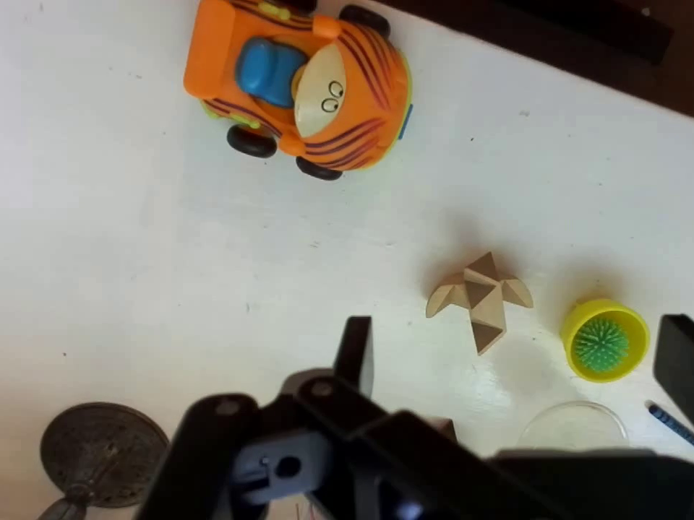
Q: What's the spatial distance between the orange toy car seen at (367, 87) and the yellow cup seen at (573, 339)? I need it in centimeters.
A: 21.6 centimeters.
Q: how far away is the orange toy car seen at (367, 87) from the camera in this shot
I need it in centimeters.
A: 27.1 centimeters.
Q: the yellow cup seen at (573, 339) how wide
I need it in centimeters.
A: 5.6 centimeters.
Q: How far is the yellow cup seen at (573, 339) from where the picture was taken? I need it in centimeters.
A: 36.4 centimeters.
